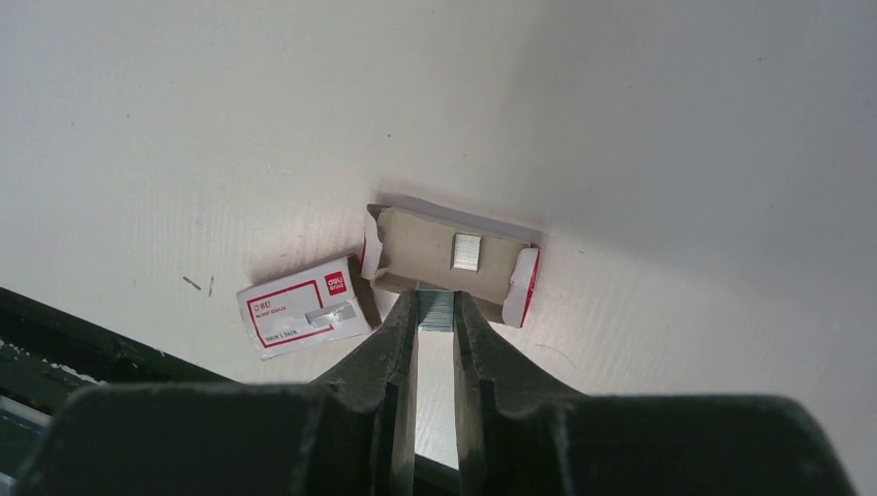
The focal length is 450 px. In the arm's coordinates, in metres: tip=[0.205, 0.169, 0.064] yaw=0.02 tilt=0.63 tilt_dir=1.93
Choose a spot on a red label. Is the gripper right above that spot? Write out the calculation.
Red label: at (336, 284)
Where the gripper would land: (467, 250)
Offset right in the image ≈ -0.059 m
Offset up in the image ≈ -0.017 m
Image right, in the arm's axes = (cos(yaw), sin(yaw)) = (cos(0.02), sin(0.02)) = (1.000, 0.020)
Image up, in the arm's axes = (-sin(yaw), cos(yaw)) = (-0.020, 1.000)
Move = offset right · image right + offset up · image up = -0.059 · (1.000, 0.020) + (-0.017) · (-0.020, 1.000) = (-0.059, -0.018) m
Goal = tip + move = (0.205, 0.169) + (-0.059, -0.018) = (0.146, 0.151) m
Length of the move = √((-0.059)² + (-0.018)²) = 0.062 m
Lined up (within 0.02 m)? 0.062 ≥ 0.02, so no
